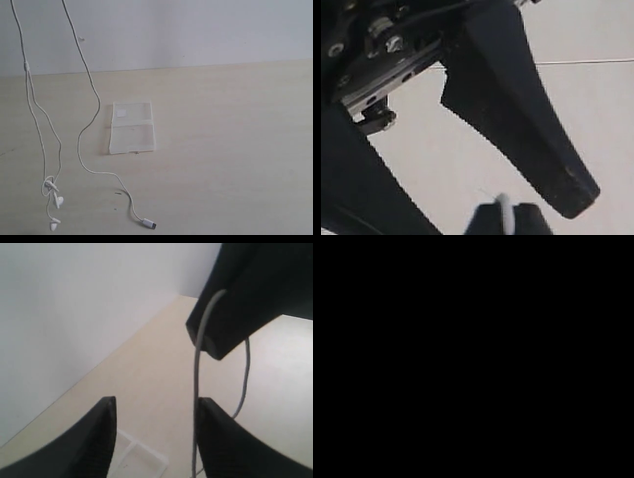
Pixel (418, 101) is how far from pixel (458, 136)? Use m.
0.091 m
What's the camera-distance offset of pixel (589, 24) beyond pixel (527, 190)? Use m.
0.277 m
How far is pixel (589, 24) located from pixel (402, 116)? Use m.
0.411 m
Based on this photo, what's the distance between pixel (527, 190) and pixel (478, 137)? Use m.
0.111 m
Camera-to-pixel (418, 101) range? Use m.
0.812 m
How far back from the lens is pixel (402, 116)? Use m.
0.789 m
Looking at this photo, what's the depth of pixel (458, 136)? Use m.
0.768 m
Is pixel (625, 181) in excess of 0.3 m from the lens?
yes
